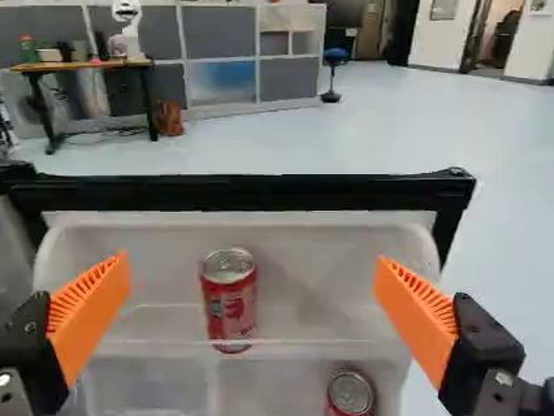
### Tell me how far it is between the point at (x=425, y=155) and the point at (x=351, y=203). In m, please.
2.7

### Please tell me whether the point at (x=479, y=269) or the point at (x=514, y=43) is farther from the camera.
point at (x=514, y=43)

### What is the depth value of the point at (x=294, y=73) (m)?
3.9

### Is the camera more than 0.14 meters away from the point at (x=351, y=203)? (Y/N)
Y

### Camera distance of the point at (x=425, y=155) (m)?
2.7

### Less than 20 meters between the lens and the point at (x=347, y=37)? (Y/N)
Y

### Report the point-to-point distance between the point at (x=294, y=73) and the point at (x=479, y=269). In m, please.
3.3

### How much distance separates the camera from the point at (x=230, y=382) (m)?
0.4

